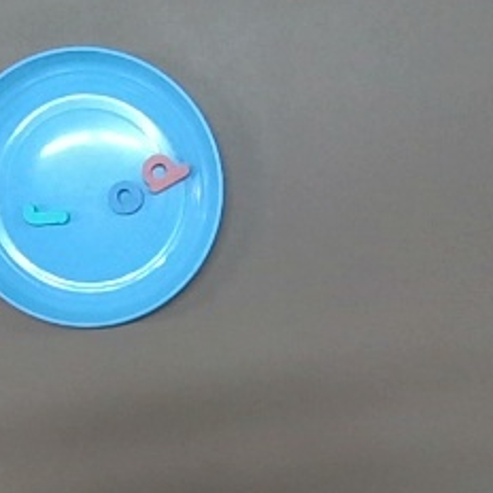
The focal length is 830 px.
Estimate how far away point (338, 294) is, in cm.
62.2
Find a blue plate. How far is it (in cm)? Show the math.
Pixel: (83, 156)
Edge pixels: (85, 47), (85, 326)
Span in pixels = 326 - 47 = 279 px
Real span ≈ 19.8 cm
Depth = focal length · real span / span in pixels = 830 · 19.8 / 279 = 58.9 cm
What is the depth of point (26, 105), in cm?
59.1
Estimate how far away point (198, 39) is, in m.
0.59
